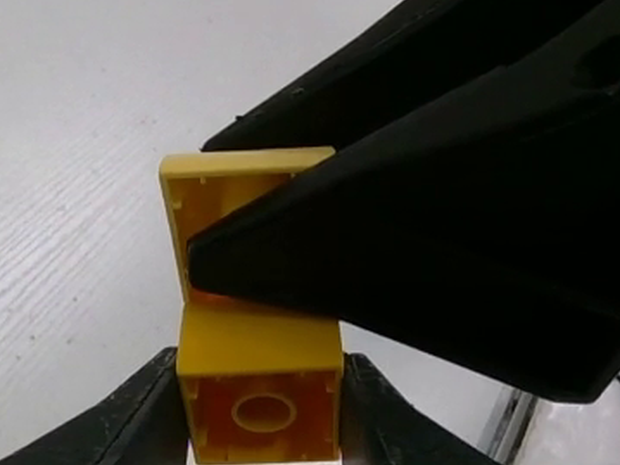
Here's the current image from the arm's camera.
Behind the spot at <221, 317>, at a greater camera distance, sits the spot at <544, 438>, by 37.6 centimetres.
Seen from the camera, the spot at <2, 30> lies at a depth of 42.9 centimetres.
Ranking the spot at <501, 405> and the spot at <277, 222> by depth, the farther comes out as the spot at <501, 405>.
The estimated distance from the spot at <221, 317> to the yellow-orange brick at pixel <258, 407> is 1.9 centimetres.
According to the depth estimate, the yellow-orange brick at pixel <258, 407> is 13.2 centimetres from the camera.
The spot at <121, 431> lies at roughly 9.4 centimetres from the camera.
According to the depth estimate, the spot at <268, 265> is 12.4 centimetres from the camera.
